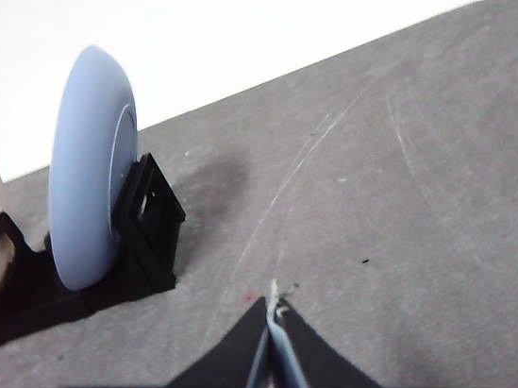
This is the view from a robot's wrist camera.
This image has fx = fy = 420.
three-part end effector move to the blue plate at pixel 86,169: 12.0 centimetres to the left, 0.6 centimetres up and 15.5 centimetres forward
